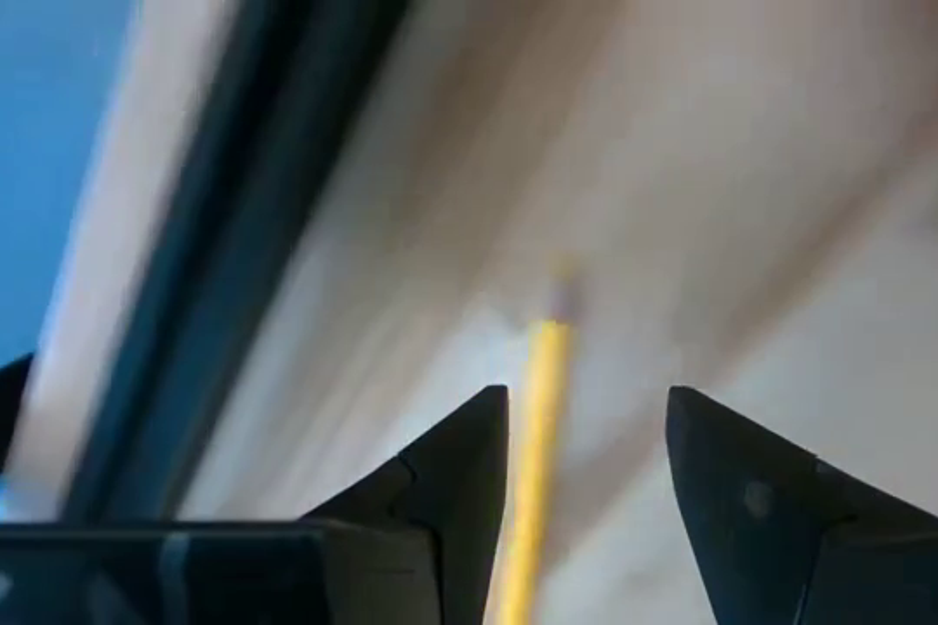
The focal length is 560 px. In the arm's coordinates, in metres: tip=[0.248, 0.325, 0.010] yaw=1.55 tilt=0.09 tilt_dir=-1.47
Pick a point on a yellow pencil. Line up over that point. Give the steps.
Yellow pencil: pixel (551, 332)
Going straight down, the gripper lands at: (598, 372)
Error right in the picture ≈ -0.011 m
Error up in the picture ≈ 0.010 m
Picture right, in the arm's axes = (cos(yaw), sin(yaw)) = (cos(1.55), sin(1.55)) = (0.021, 1.000)
Picture up, in the arm's axes = (-sin(yaw), cos(yaw)) = (-1.000, 0.021)
Move = error right × picture right + error up × picture up = -0.011 × (0.021, 1.000) + 0.010 × (-1.000, 0.021) = (-0.010, -0.011) m
Goal = tip + move = (0.248, 0.325) + (-0.010, -0.011) = (0.238, 0.314) m
Distance to move = √((-0.010)² + (-0.011)²) = 0.015 m
Lined up already (within 0.02 m)? 0.015 < 0.02, so yes
